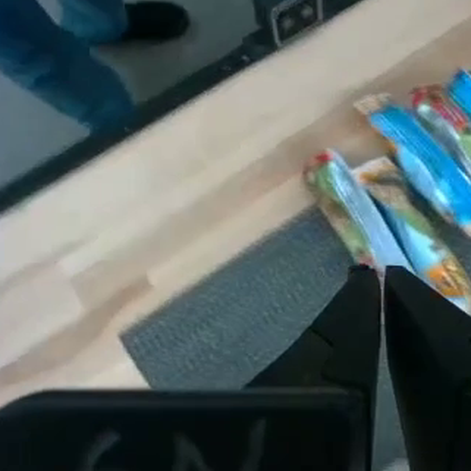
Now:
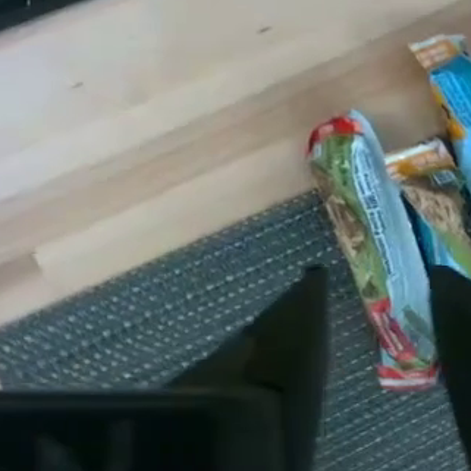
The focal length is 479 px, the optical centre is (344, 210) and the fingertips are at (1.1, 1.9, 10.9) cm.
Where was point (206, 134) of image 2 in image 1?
[239, 183]
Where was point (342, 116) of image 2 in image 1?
[321, 153]
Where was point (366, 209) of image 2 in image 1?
[346, 205]
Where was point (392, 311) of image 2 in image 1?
[375, 263]
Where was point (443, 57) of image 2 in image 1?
[376, 107]
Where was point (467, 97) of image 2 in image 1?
[394, 126]
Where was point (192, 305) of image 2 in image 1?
[251, 292]
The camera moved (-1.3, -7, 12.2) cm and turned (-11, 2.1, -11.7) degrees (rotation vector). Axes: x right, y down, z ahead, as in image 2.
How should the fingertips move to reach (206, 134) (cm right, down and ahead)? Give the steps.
In image 1: (239, 183)
Lens distortion: small
Corrected for the turn = (239, 183) rotated by (11, -2.1, 11.7) degrees = (234, 65)
Disparity in y = 65 − 134 = -69 px
Pixels from centre = 65 − 210 = -145 px
Depth = (focal length × move down − pixels from centre × move ahead) / disparity = (479 × (-7) − (-145) × 12.2) / (-69) = (-3353 − (-1769)) / (-69) = -1584 / (-69) = 23.0 cm
Right of the camera = (x − centre x) × depth / focal length = (206 − 344) × 23.0 / 479 = -6.6 cm
Down from the camera = (y − centre y) × depth / focal length = (134 − 210) × 23.0 / 479 = -3.6 cm
Offset = (right, down, depth) − fingertips = (-6.6, -3.6, 23.0) − (1.1, 1.9, 10.9) = (-7.7, -5.5, 12.1) cm
If I closed now, would that point be between the fingertips? no
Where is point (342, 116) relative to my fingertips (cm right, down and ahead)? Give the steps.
In image 1: (321, 153)
Lens distortion: small
Corrected for the turn = (321, 153) rotated by (11, -2.1, 11.7) degrees = (324, 51)
Disparity in y = 51 − 116 = -65 px
Pixels from centre = 51 − 210 = -159 px
Depth = (focal length × move down − pixels from centre × move ahead) / disparity = (479 × (-7) − (-159) × 12.2) / (-65) = (-3353 − (-1939.8)) / (-65) = -1413.2 / (-65) = 21.7 cm
Right of the camera = (x − centre x) × depth / focal length = (342 − 344) × 21.7 / 479 = -0.1 cm
Down from the camera = (y − centre y) × depth / focal length = (116 − 210) × 21.7 / 479 = -4.3 cm
Offset = (right, down, depth) − fingertips = (-0.1, -4.3, 21.7) − (1.1, 1.9, 10.9) = (-1.2, -6.2, 10.8) cm
If I closed now, would that point be between the fingertips? no
